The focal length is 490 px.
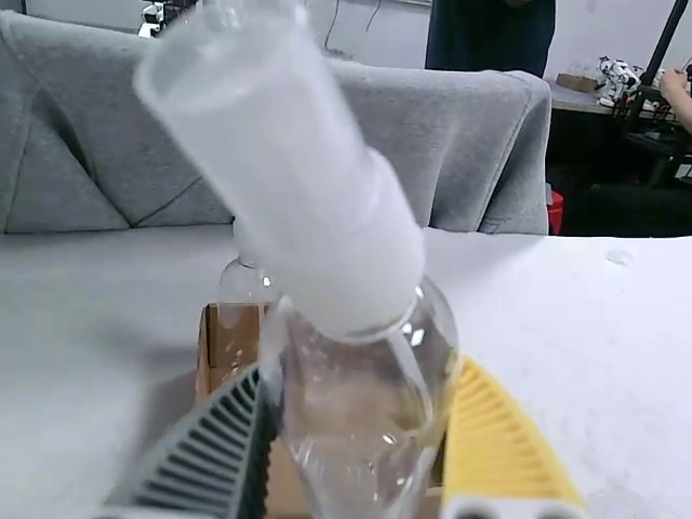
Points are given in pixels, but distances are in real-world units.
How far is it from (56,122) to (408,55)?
1.901 meters

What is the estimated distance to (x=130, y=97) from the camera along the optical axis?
316 mm

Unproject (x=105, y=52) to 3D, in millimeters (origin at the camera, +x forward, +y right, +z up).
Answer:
(290, -143, 124)

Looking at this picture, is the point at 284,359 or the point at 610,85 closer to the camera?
the point at 284,359

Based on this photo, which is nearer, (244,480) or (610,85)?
(244,480)

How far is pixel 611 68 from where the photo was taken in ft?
6.340

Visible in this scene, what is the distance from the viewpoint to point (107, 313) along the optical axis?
1.224ft

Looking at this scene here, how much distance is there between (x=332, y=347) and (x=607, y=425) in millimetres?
316

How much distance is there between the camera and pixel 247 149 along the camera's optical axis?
0.057 metres

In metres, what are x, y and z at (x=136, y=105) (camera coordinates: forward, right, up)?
(0.322, -0.138, 0.102)

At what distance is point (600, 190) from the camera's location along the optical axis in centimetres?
166.2

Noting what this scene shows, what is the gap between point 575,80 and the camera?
2.112 m

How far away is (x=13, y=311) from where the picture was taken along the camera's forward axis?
0.361 metres

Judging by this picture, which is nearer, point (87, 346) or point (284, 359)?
point (284, 359)

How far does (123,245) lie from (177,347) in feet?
0.448

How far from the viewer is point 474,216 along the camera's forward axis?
530mm

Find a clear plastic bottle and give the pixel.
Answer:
(361,416)

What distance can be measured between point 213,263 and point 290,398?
362mm
